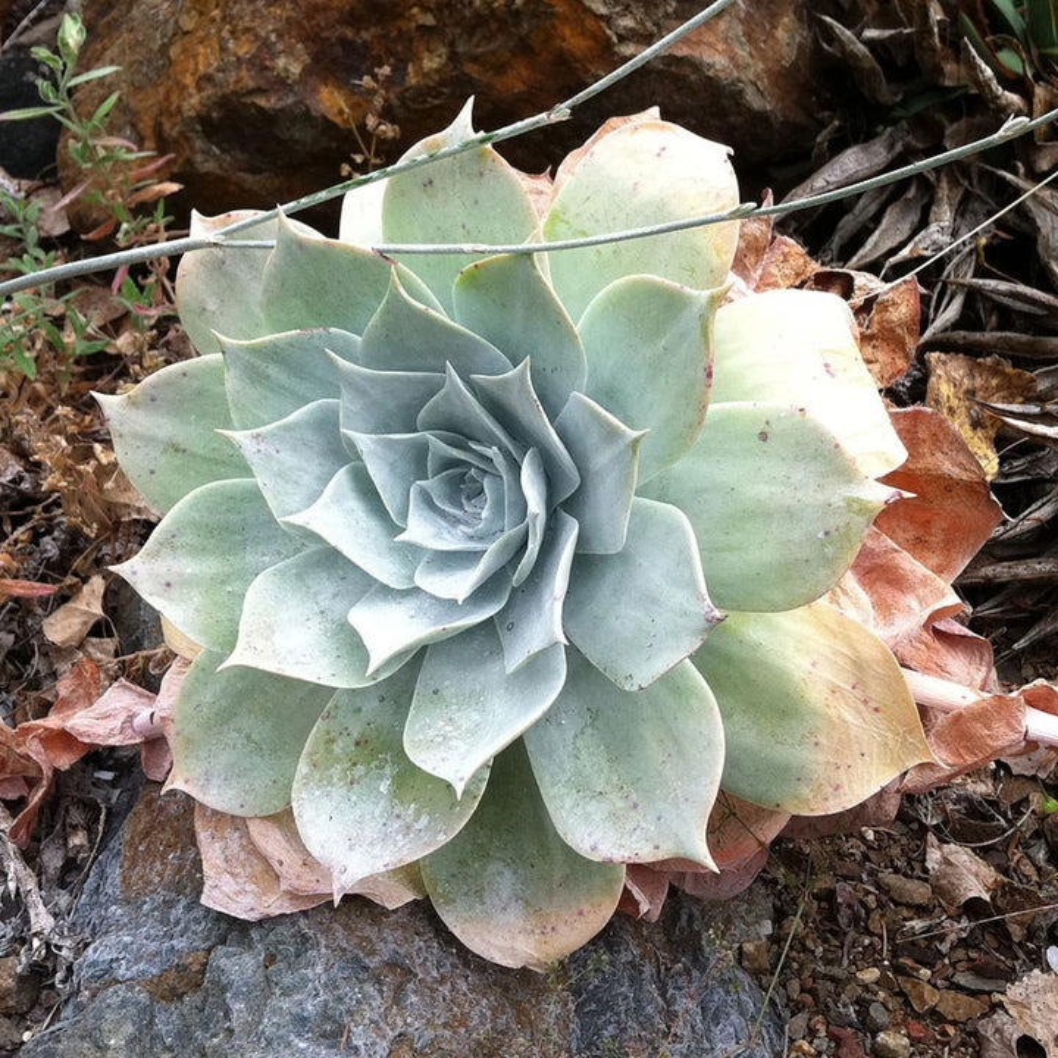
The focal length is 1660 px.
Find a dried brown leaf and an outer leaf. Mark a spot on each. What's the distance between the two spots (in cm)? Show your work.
Dried brown leaf: pixel (938, 495), depth ≈ 70.7 cm
Outer leaf: pixel (770, 504), depth ≈ 59.1 cm
Gap across the image ≈ 8.8 cm
Depth gap = 70.7 − 59.1 = 11.6 cm
Straight-line distance = √(gap across the image² + depth gap²) = √(8.8² + 11.6²) = 14.6 cm
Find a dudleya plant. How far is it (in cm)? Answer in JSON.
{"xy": [517, 538], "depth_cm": 62.2}
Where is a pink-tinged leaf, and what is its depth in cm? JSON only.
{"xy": [808, 710], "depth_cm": 62.7}
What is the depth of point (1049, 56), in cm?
86.8
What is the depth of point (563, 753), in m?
0.621
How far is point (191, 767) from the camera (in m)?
0.670
